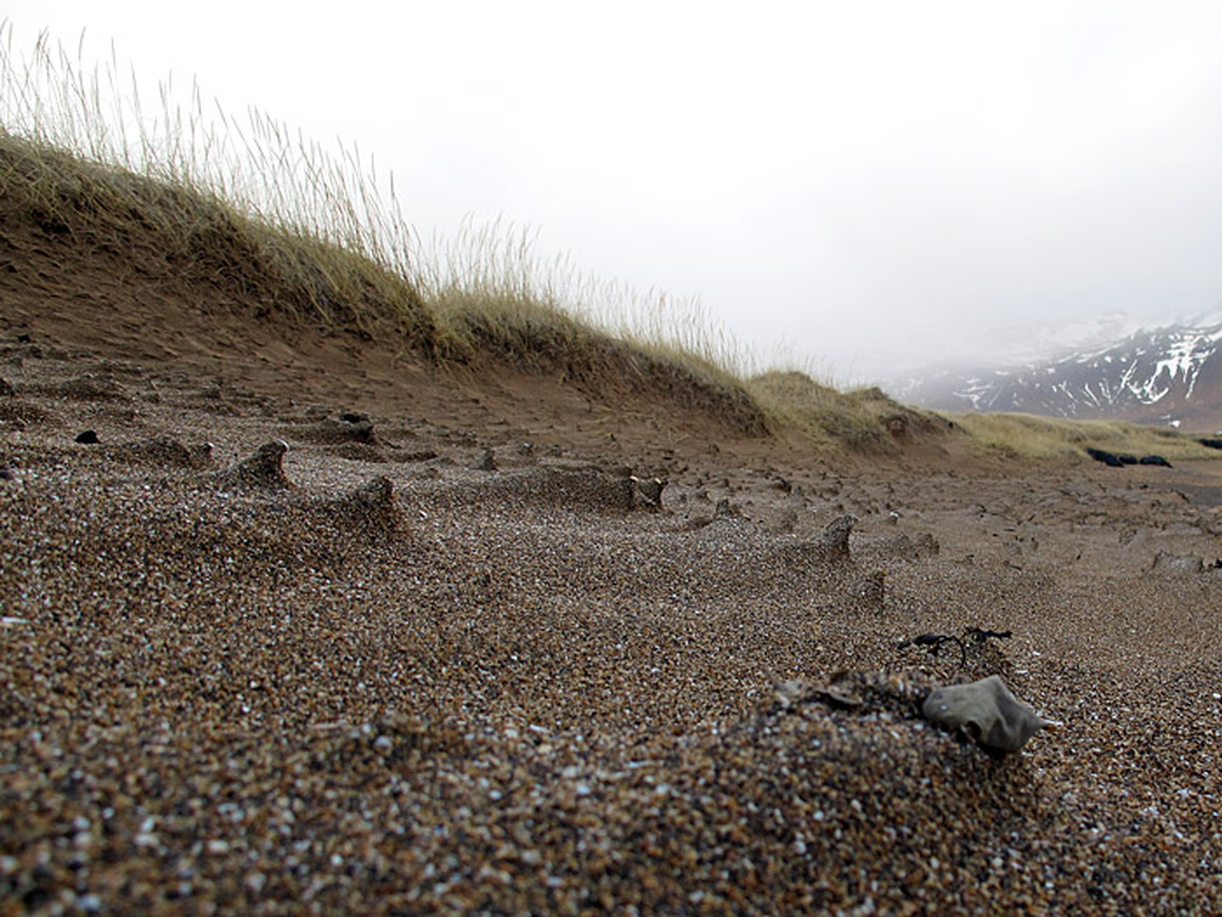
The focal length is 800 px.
depth reading for the small stone = 29.7 centimeters
the surface at (950, 736) depth value = 29.4 centimeters
distance the surface at (793, 776) to the small stone seen at (983, 715) = 8.4 centimeters
depth reading for the surface at (793, 776) = 26.7 centimeters
